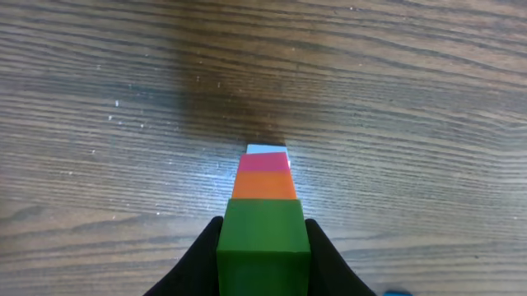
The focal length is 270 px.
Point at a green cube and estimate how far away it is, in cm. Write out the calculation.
Position in the image: (264, 251)
Endpoints: (217, 247), (309, 247)
Apparent span = 309 - 217 = 92 px
Real span ~ 2.6 cm
Depth = focal length * real span / apparent span = 270 * 2.6 / 92 = 7.6 cm
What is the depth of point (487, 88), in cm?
16.9
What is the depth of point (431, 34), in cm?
15.9
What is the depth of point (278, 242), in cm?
7.8
